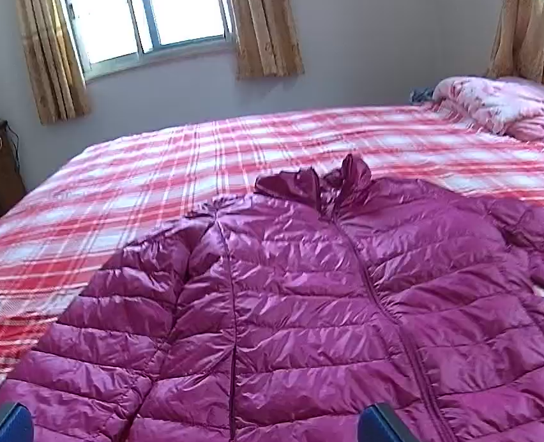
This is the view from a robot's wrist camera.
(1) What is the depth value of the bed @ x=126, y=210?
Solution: 70.2 cm
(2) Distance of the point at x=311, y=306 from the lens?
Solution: 36.3 cm
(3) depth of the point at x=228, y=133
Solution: 124.4 cm
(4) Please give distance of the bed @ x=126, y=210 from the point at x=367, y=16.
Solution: 204.9 cm
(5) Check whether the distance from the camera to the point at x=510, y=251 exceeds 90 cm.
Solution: No
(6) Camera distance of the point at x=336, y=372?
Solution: 28.7 cm
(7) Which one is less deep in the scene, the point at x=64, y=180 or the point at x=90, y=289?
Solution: The point at x=90, y=289
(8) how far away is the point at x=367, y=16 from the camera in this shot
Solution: 209.7 cm
